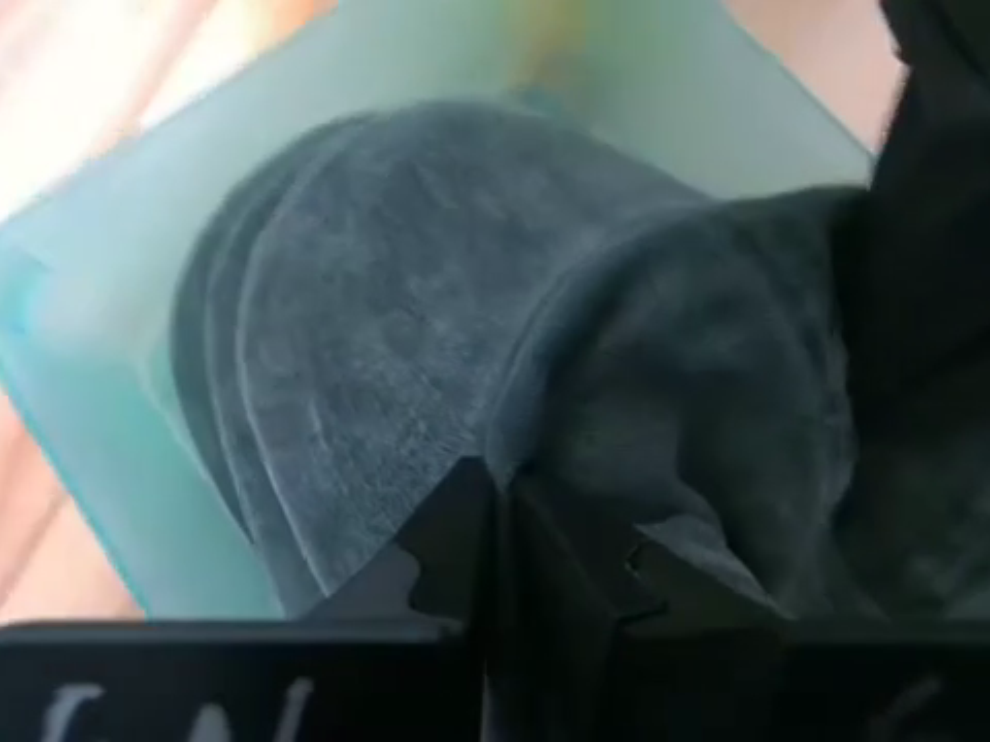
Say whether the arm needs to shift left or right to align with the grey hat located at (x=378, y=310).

The grey hat located at (x=378, y=310)? left.

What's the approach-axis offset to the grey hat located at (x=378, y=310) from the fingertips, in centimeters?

4.2 cm more.

